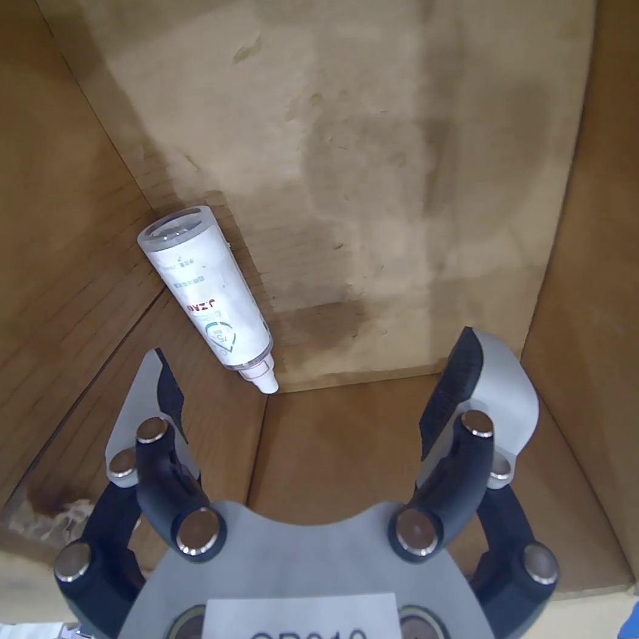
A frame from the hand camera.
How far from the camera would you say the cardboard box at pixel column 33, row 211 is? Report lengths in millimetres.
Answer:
About 104 millimetres from the camera.
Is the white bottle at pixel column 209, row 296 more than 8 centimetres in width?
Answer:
No
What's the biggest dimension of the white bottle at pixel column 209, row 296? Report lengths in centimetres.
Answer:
It's about 13.7 centimetres long.
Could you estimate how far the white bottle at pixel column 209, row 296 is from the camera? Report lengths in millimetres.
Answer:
164 millimetres.
